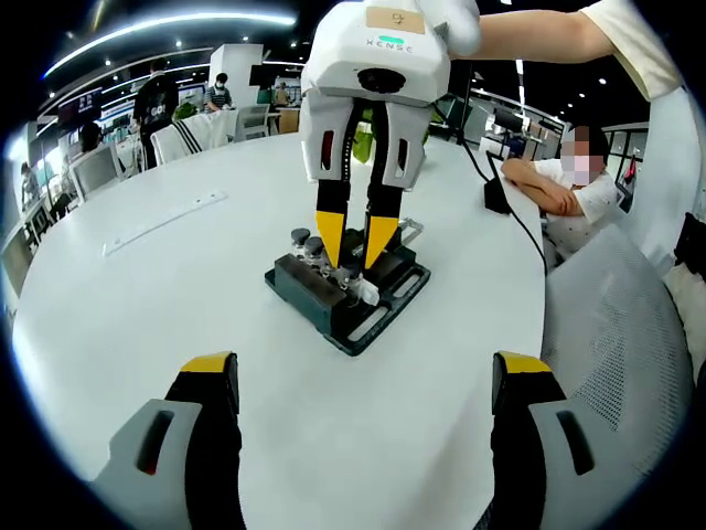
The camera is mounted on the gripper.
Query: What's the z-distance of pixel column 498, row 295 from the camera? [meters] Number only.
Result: 0.277
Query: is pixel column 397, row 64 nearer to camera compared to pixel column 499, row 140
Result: Yes.
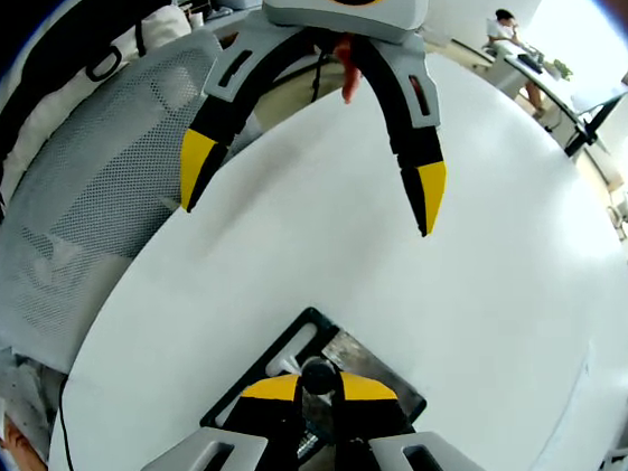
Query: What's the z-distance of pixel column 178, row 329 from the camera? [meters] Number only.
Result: 0.181
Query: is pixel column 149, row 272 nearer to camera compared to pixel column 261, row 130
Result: Yes.
